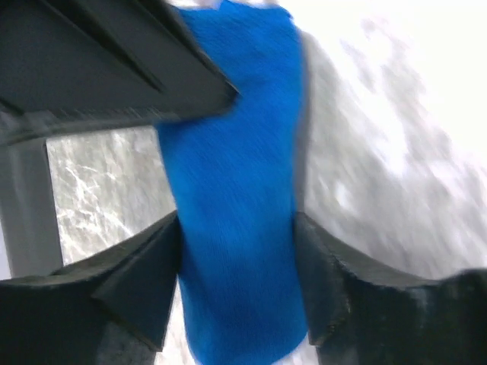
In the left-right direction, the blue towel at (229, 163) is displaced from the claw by 0.1 in to the left.
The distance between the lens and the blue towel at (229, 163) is 4.7 in.
